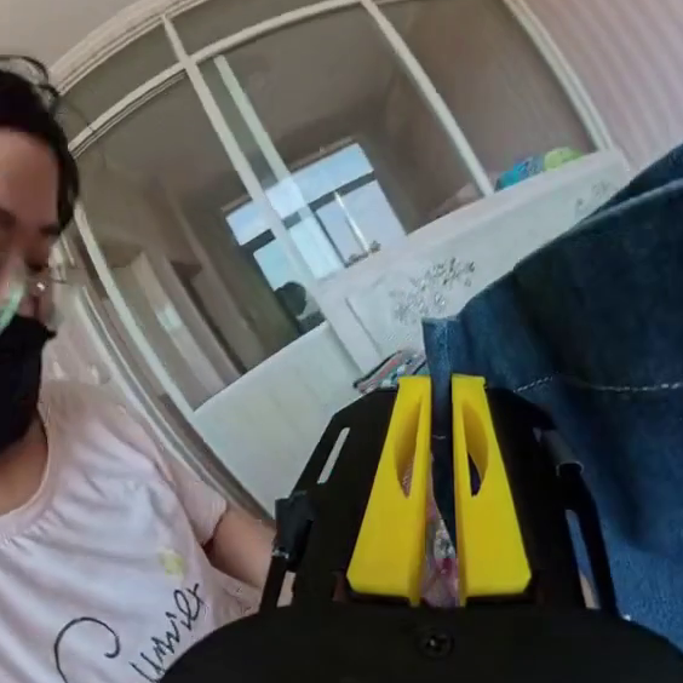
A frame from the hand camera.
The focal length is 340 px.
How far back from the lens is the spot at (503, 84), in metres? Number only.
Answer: 1.77
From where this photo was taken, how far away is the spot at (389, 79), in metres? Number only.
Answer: 1.73
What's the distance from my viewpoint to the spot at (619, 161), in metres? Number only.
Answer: 1.50
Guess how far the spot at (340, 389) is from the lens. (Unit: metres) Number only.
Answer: 1.58
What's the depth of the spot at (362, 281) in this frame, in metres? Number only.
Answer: 1.57
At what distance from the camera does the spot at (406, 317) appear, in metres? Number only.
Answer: 1.55
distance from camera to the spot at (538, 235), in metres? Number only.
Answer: 1.52
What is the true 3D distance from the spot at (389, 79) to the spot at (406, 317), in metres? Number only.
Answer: 1.48
